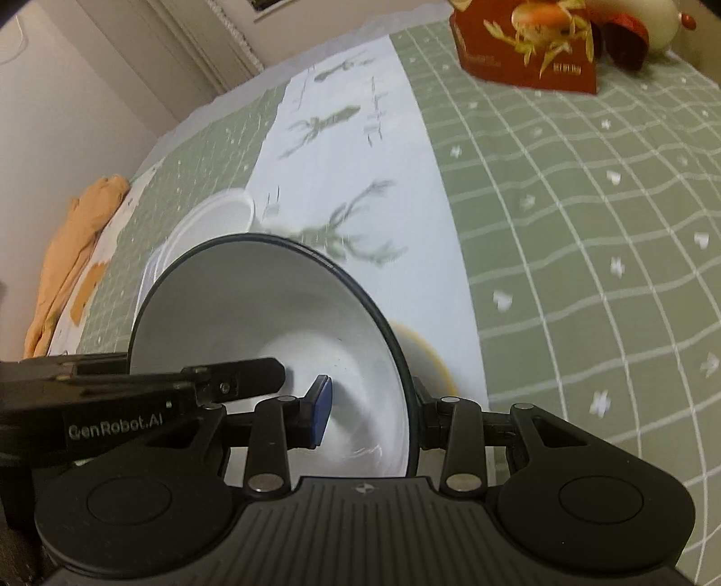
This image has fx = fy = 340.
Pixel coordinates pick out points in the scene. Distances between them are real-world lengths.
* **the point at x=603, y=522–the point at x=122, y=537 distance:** 0.08 m.
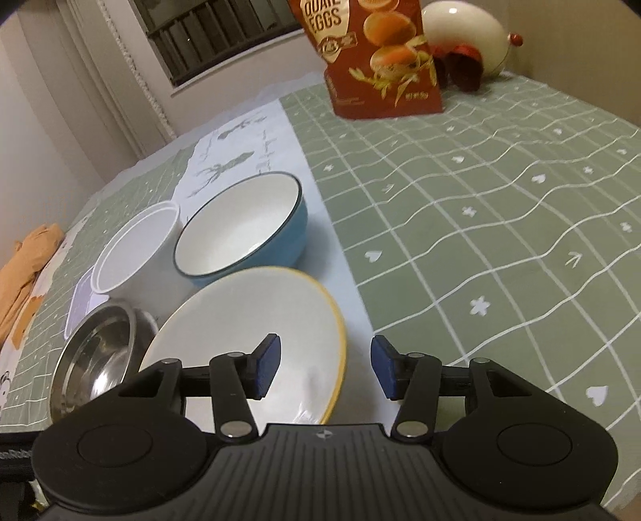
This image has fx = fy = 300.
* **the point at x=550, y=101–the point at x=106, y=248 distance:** 0.76 m.
